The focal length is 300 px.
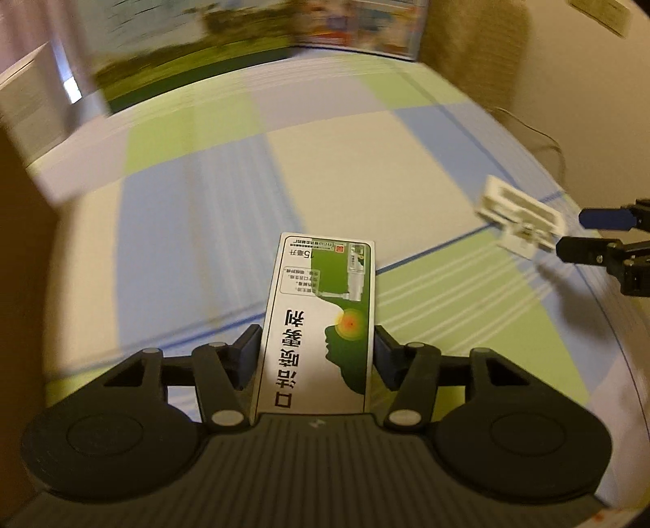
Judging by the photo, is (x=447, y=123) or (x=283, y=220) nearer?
(x=283, y=220)

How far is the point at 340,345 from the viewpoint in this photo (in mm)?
124

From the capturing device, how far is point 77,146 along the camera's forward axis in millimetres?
262

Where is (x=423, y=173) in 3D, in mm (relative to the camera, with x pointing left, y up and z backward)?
(-91, 72, -241)

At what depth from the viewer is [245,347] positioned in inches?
4.42

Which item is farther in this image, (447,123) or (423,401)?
(447,123)

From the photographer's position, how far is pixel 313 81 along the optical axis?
320 mm

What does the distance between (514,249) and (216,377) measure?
0.730 feet

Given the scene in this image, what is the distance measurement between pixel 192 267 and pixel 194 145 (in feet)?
0.43

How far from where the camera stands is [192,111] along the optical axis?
0.28 m

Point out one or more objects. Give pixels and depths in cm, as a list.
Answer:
- counter (333, 175): 23.4 cm
- green-and-white medicine box (325, 293): 13.4 cm

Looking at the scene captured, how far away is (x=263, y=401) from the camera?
11.3cm

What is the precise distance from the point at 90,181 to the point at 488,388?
0.33m

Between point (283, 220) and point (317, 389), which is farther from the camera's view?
point (283, 220)

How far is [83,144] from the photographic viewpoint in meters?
0.26

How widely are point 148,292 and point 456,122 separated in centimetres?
34.0

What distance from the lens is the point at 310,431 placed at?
0.06 m

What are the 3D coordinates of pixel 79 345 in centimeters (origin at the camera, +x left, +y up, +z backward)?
(16.1, -5.9, -15.2)
